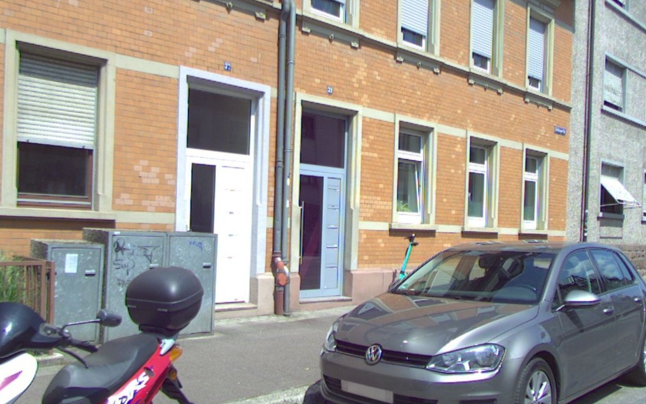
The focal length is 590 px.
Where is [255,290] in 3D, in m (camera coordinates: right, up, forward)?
(-1.04, -1.32, 8.94)

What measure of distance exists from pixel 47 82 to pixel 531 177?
11908 mm

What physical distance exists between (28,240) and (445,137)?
848 cm

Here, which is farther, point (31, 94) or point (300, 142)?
point (300, 142)

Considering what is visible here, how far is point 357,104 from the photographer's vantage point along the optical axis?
10479 millimetres

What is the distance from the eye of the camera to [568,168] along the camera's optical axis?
16208 mm

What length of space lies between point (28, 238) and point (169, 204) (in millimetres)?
1943

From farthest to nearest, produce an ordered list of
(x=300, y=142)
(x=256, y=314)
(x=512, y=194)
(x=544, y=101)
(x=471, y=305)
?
(x=544, y=101) > (x=512, y=194) > (x=300, y=142) > (x=256, y=314) > (x=471, y=305)

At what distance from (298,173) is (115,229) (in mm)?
3758

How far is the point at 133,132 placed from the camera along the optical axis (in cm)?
761

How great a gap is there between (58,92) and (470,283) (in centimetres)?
541

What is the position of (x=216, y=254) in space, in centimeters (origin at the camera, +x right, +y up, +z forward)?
(-161, -76, 868)

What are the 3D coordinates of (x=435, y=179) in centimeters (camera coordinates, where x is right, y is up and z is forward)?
(222, 43, 1211)

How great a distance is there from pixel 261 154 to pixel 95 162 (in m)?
2.60

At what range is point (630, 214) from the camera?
19.4 metres

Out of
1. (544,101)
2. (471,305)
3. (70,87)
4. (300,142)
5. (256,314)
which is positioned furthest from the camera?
(544,101)

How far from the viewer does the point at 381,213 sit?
11.0 meters

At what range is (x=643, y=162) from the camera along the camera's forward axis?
66.3ft

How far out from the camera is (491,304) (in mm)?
4636

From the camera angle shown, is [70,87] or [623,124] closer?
[70,87]

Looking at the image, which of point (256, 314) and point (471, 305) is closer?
point (471, 305)

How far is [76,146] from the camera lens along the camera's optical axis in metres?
7.29

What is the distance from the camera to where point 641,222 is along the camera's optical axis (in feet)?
65.8
